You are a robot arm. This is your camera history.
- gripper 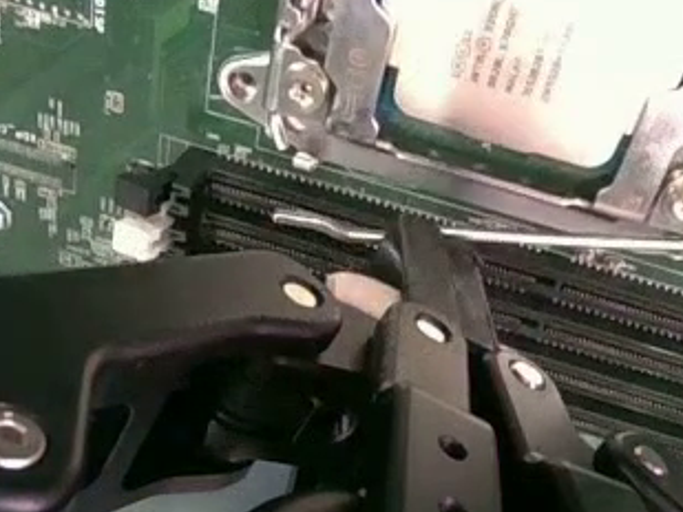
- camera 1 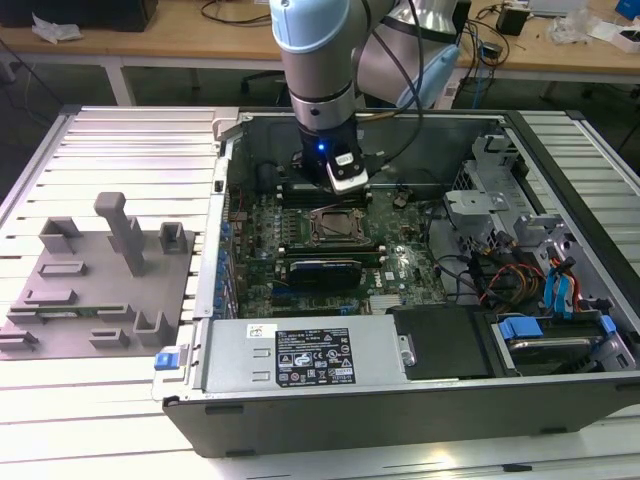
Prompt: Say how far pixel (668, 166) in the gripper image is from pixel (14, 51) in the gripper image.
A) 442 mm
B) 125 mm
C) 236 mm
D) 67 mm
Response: B

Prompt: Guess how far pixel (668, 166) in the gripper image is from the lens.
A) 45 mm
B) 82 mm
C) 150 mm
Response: C

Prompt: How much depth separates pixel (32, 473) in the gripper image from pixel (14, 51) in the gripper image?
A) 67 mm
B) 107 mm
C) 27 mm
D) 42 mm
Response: B

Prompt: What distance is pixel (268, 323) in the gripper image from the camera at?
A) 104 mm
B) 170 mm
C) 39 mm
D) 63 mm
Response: A

